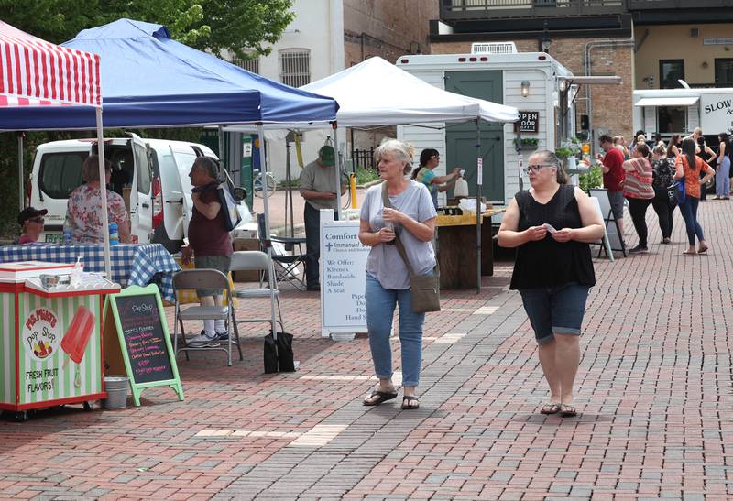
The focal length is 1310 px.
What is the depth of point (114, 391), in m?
9.195
